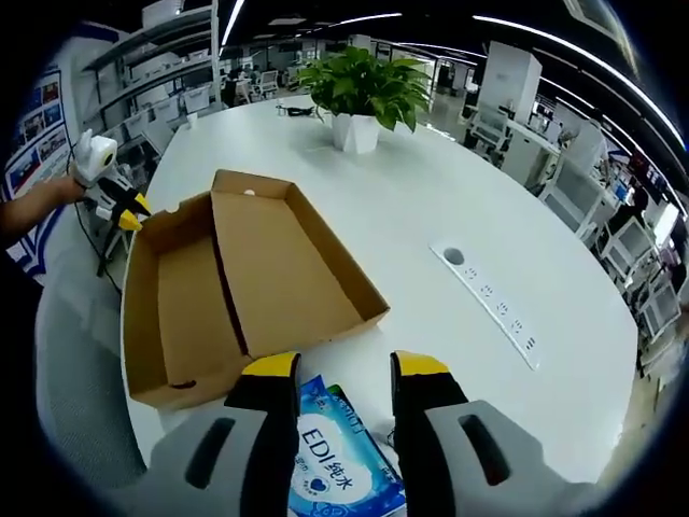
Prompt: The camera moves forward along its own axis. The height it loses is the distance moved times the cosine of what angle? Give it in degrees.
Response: 40°

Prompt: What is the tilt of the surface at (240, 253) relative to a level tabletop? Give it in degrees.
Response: 32°

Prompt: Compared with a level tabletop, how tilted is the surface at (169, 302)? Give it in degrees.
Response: 1°

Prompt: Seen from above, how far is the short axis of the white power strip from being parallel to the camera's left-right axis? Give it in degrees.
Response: 33°

